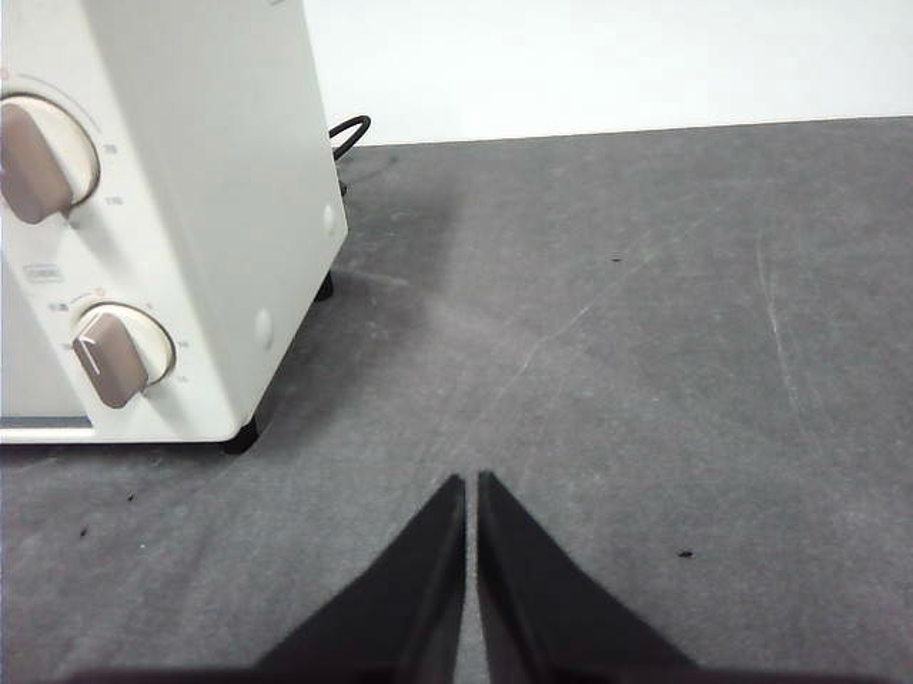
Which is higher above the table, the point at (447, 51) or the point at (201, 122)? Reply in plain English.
Of the point at (447, 51) and the point at (201, 122), the point at (201, 122) is higher.

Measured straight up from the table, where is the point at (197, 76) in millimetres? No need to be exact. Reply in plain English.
Relative to the table, the height of the point at (197, 76) is 165 mm.

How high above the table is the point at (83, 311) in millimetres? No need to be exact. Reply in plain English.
Measured up from the table, the point at (83, 311) is at 95 mm.

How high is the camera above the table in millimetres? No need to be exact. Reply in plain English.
The lens's height over the table is 211 mm.

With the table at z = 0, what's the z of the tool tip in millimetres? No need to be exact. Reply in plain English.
The fingertips are 117 mm off the table.

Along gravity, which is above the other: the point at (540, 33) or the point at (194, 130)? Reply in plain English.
Of the point at (540, 33) and the point at (194, 130), the point at (194, 130) is higher.

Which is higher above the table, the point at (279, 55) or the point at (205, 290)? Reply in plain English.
The one that's higher is the point at (279, 55).

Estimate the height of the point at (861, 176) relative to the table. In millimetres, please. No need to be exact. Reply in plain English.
Relative to the table, the height of the point at (861, 176) is 0 mm.

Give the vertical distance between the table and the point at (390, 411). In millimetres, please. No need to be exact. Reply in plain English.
Measured up from the table, the point at (390, 411) is at 0 mm.

